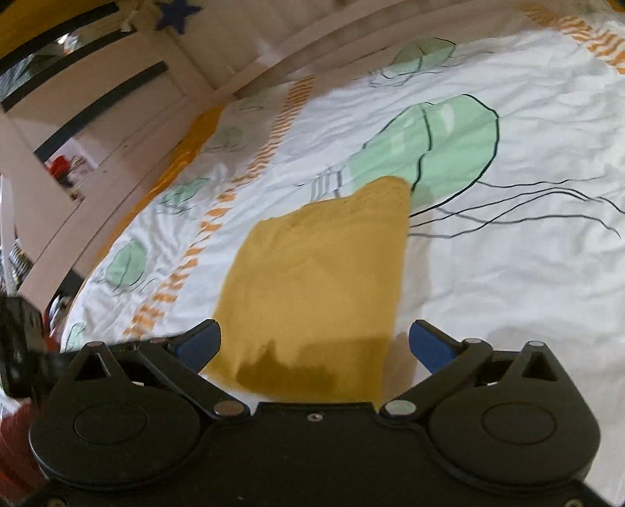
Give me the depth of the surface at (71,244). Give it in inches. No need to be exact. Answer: From the viewpoint of this photo, the surface at (71,244) is 26 inches away.
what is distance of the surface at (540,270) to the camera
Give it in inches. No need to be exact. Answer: Seen from the camera, the surface at (540,270) lies at a depth of 6 inches.
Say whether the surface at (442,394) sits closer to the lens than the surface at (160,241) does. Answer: Yep.
